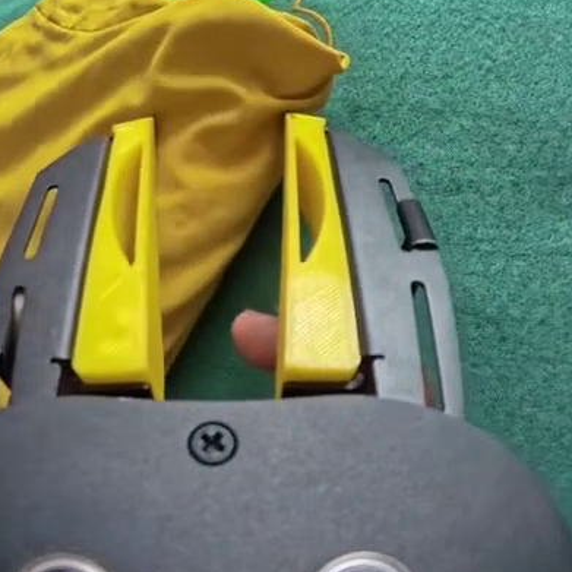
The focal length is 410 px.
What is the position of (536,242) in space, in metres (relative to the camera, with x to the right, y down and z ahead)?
(0.136, -0.014, 0.208)

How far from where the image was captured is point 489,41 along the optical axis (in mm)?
234

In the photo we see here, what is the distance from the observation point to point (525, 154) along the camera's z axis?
0.22 meters

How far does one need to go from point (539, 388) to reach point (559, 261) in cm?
6.5

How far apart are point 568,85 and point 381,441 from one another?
26.7 cm

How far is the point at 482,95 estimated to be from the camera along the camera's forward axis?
0.23m

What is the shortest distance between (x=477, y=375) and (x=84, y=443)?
19.5 centimetres

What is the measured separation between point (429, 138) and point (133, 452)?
0.24m

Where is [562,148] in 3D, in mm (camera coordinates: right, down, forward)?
(166, -66, 210)

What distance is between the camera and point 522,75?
224mm

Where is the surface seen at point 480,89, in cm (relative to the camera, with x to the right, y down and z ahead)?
(12.9, -11.4, 23.1)

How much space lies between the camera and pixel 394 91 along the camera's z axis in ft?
0.81

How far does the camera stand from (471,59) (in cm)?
23.7

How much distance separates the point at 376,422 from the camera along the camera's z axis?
2.35 inches

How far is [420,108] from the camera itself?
241 millimetres

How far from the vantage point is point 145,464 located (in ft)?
0.17
